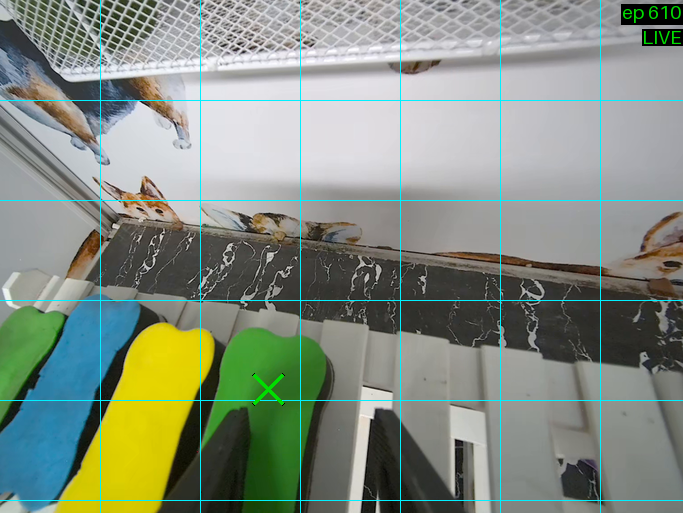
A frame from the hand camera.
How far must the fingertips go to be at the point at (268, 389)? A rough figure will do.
The straight-line distance between the gripper tips and the point at (268, 389) is 2 cm.
